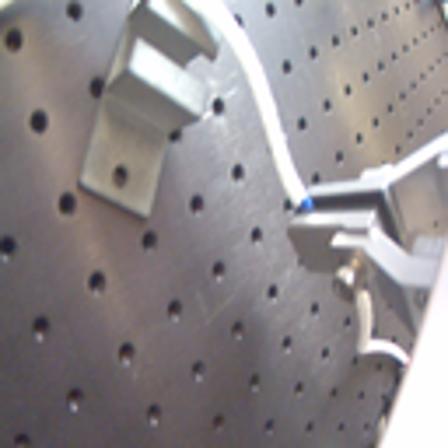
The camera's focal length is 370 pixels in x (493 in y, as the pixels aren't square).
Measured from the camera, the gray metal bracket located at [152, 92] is 0.116 m away.
